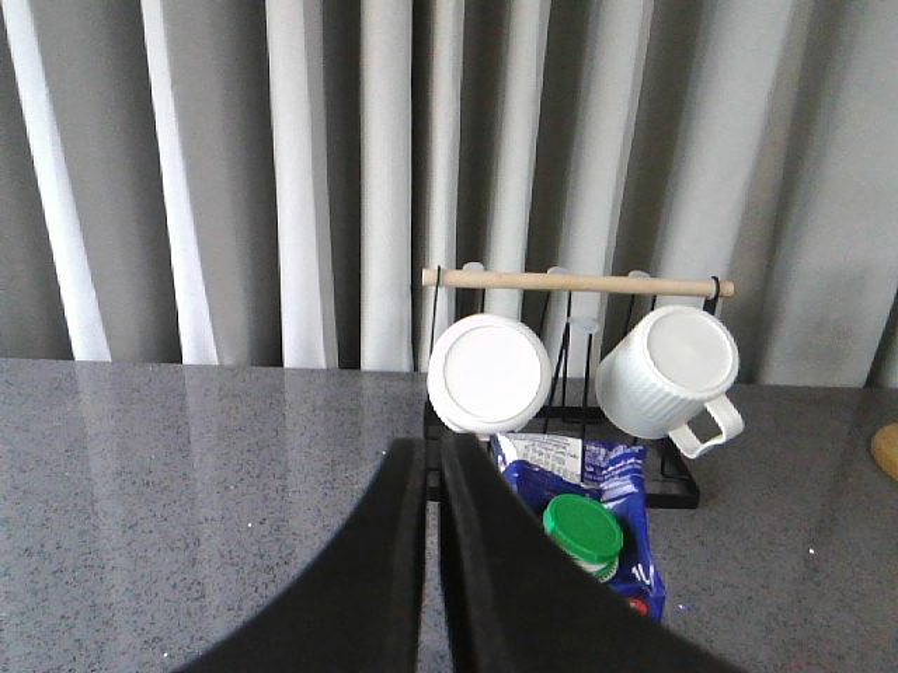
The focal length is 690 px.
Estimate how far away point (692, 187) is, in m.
0.646
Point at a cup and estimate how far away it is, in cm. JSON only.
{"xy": [671, 370], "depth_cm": 48.3}
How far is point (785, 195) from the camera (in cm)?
68.8
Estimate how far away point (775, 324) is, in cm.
73.2
